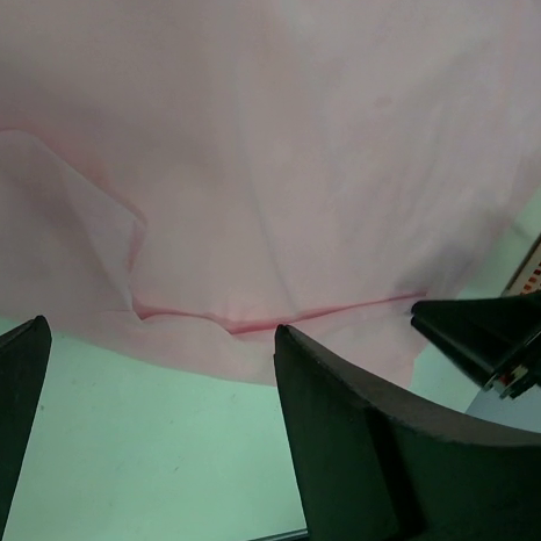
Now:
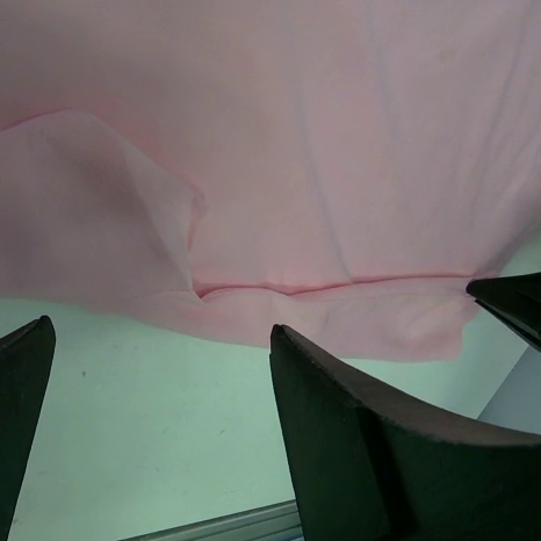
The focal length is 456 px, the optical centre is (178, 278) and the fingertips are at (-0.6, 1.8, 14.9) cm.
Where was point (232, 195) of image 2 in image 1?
[175, 227]
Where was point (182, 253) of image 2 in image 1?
[122, 274]
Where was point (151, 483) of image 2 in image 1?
[105, 517]
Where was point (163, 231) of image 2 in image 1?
[102, 251]
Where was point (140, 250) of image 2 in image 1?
[83, 271]
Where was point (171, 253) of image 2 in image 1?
[110, 273]
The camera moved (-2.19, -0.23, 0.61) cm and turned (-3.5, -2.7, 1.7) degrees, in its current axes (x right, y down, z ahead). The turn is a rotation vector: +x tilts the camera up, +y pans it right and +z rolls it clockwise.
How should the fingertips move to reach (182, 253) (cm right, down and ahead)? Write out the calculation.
In image 1: (122, 274)
Lens distortion: small
With the camera's turn undone = (122, 274) rotated by (3.5, 2.7, -1.7) degrees = (143, 248)
Parallax in x = 143 - 182 = -39 px
Pixels from centre = 143 - 178 = -35 px
Depth = (focal length × move right - pixels from centre × move ahead) / parallax = (456 × (-2.19) - (-35) × 0.61) / (-39) = (-998.64 - (-21.35)) / (-39) = -977.29 / (-39) = 25.1 cm
Right of the camera = (x - centre x) × depth / focal length = (182 - 178) × 25.1 / 456 = 0.2 cm
Down from the camera = (y - centre y) × depth / focal length = (253 - 278) × 25.1 / 456 = -1.4 cm
Offset = (right, down, depth) - fingertips = (0.2, -1.4, 25.1) - (-0.6, 1.8, 14.9) = (0.8, -3.2, 10.2) cm
Between the fingers? no
